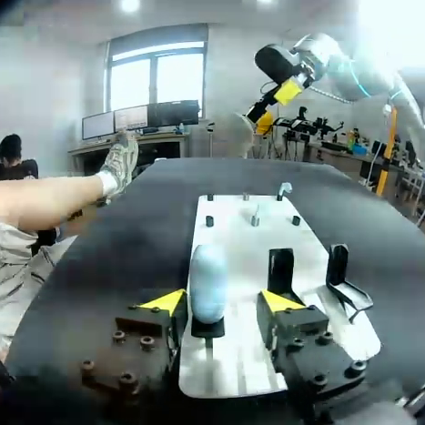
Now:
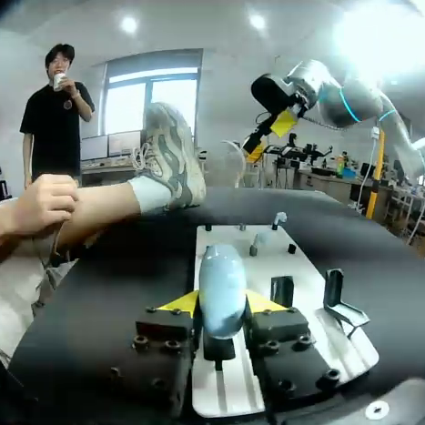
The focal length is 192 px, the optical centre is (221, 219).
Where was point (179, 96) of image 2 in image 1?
[187, 70]
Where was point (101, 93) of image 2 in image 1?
[105, 71]
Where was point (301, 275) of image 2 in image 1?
[303, 248]
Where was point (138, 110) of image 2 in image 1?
[144, 86]
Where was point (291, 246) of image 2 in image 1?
[296, 217]
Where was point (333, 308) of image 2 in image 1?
[336, 286]
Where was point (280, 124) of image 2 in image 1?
[285, 93]
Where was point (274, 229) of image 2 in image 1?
[279, 200]
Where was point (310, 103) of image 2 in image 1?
[317, 74]
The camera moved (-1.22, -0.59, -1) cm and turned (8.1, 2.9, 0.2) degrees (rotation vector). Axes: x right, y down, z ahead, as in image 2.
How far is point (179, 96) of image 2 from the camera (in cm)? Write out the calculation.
Match in image 1: (187, 70)
Lens distortion: too large to triangulate
Estimated depth ≈ 238.4 cm
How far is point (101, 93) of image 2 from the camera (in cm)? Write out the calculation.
Match in image 1: (105, 71)
Lens distortion: too large to triangulate
Estimated depth ≈ 207.9 cm
